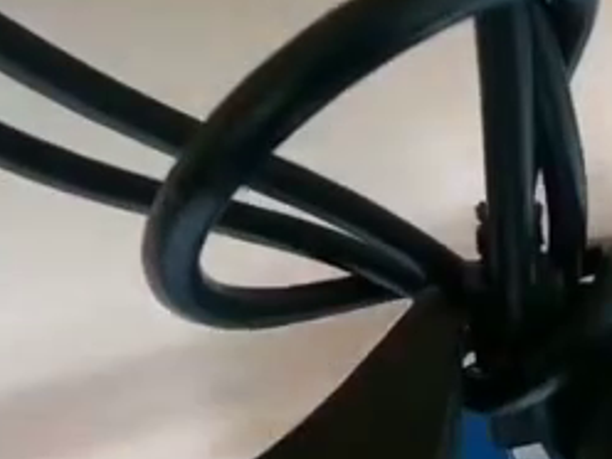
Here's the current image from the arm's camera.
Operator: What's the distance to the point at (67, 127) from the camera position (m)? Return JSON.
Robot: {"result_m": 0.156}
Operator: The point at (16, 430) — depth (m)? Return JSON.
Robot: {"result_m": 0.199}
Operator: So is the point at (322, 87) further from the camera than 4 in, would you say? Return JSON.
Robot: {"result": false}
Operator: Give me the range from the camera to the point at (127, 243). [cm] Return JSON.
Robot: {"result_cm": 17.1}
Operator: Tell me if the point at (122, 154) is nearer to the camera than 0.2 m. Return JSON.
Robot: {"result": true}
